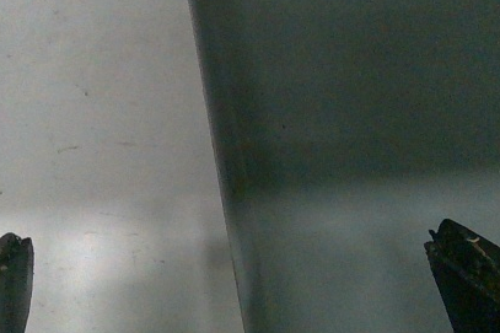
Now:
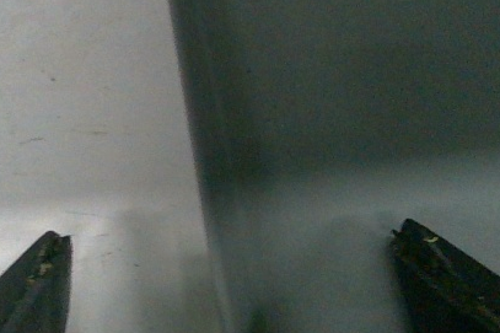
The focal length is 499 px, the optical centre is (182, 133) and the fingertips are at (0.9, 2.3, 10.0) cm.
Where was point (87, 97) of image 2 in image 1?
[119, 112]
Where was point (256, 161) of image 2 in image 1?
[271, 166]
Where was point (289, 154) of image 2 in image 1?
[301, 161]
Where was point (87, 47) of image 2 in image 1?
[118, 65]
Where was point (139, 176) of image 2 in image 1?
[169, 185]
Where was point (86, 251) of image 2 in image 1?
[116, 248]
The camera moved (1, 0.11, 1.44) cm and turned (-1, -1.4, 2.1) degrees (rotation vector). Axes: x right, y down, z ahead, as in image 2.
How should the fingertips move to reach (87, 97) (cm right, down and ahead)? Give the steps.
Same point in image 1: (119, 112)
Lens distortion: small
With the camera's turn undone = (119, 112) rotated by (1, 1.4, -2.1) degrees = (130, 105)
Disparity in x = 130 - 87 = 43 px
Pixels from centre = 130 - 182 = -52 px
Depth = (focal length * move right - pixels from centre * move ahead) / disparity = (499 * 1 - (-52) * 1.44) / 43 = (499 - (-74.88)) / 43 = 573.88 / 43 = 13.3 cm
Right of the camera = (x - centre x) * depth / focal length = (87 - 182) * 13.3 / 499 = -2.5 cm
Down from the camera = (y - centre y) * depth / focal length = (97 - 133) * 13.3 / 499 = -1.0 cm
From the fingertips = (right, down, depth) - fingertips = (-2.5, -1.0, 13.3) - (0.9, 2.3, 10.0) = (-3.4, -3.3, 3.3) cm
If I closed now, would that point be between the fingertips? no
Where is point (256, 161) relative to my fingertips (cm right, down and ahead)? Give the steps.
Same point in image 1: (271, 166)
Lens distortion: small
With the camera's turn undone = (271, 166) rotated by (1, 1.4, -2.1) degrees = (285, 154)
Disparity in x = 285 - 256 = 29 px
Pixels from centre = 285 - 182 = 103 px
Depth = (focal length * move right - pixels from centre * move ahead) / disparity = (499 * 1 - 103 * 1.44) / 29 = (499 - 148.32) / 29 = 350.68 / 29 = 12.1 cm
Right of the camera = (x - centre x) * depth / focal length = (256 - 182) * 12.1 / 499 = 1.8 cm
Down from the camera = (y - centre y) * depth / focal length = (161 - 133) * 12.1 / 499 = 0.7 cm
From the fingertips = (right, down, depth) - fingertips = (1.8, 0.7, 12.1) - (0.9, 2.3, 10.0) = (0.9, -1.6, 2.1) cm
If I closed now, would that point be between the fingertips? no
